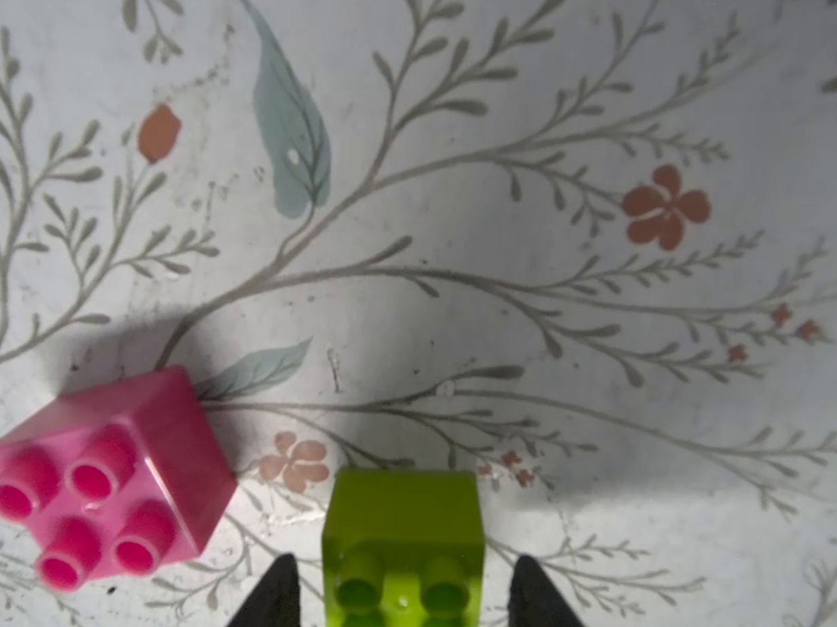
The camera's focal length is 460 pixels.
Suppose the lime green brick located at (403, 527) is centered in the frame; which way should the camera turn to center the pink brick located at (108, 478) instead, right or left?

left

To put a marker next to the lime green brick located at (403, 527) on the side nearest the pink brick located at (108, 478), should it go on the left or right of the lime green brick located at (403, 527) in the photo?

left

